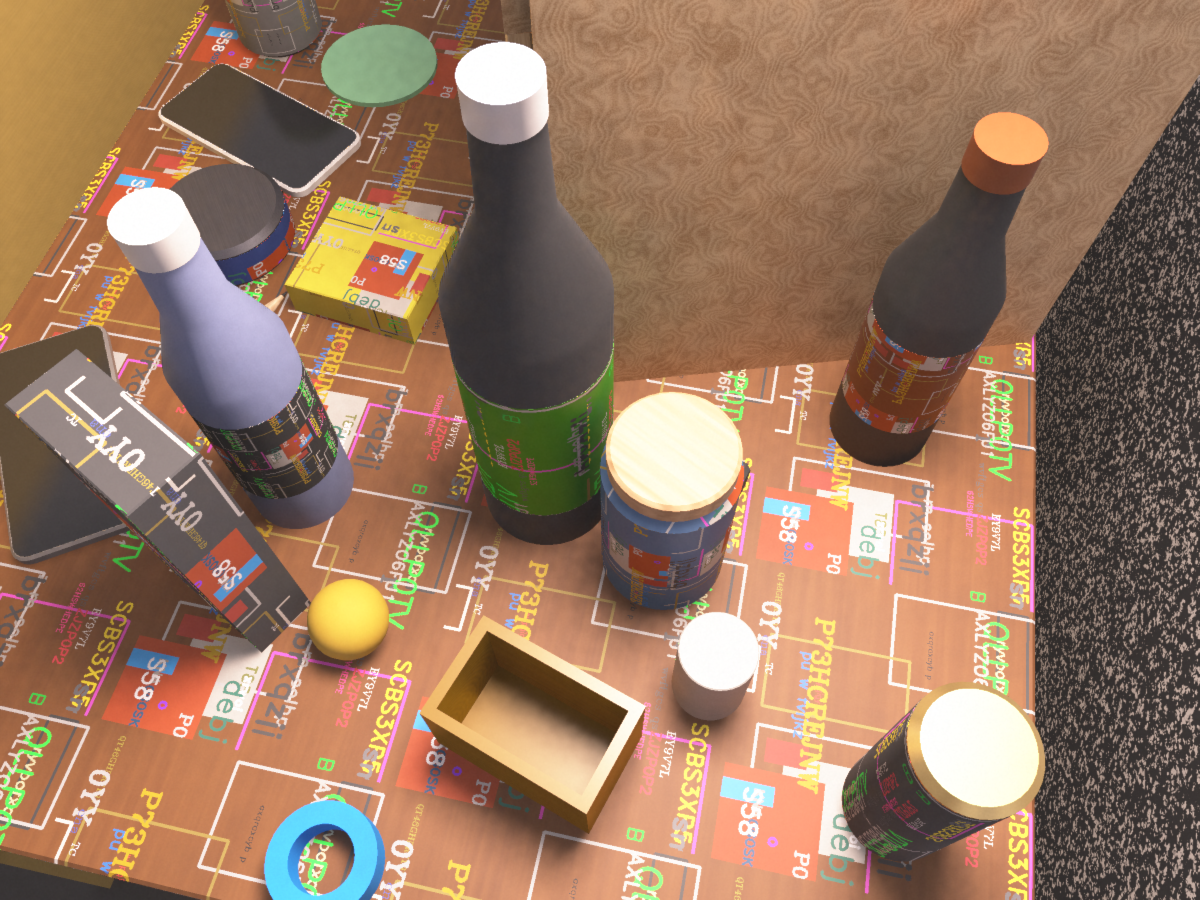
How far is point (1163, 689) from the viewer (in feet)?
2.464

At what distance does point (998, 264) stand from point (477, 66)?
262mm

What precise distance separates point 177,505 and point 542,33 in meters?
0.244

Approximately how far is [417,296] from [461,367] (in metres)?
0.204

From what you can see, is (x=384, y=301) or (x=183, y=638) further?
(x=384, y=301)

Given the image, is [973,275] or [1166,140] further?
[1166,140]

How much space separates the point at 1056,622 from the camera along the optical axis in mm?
989

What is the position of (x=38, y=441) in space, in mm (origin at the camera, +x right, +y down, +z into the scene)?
(-340, -5, 600)

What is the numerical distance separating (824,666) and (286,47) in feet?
1.985

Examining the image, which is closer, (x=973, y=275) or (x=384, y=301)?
(x=973, y=275)

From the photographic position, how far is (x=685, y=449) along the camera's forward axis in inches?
18.00

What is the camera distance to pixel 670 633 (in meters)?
0.547

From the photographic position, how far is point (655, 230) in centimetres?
50.8

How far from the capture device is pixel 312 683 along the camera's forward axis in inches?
21.05

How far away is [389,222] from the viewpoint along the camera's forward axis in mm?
655

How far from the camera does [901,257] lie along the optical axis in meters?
0.479

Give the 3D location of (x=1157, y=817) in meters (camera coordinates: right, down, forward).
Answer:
(0.407, 0.269, 0.725)
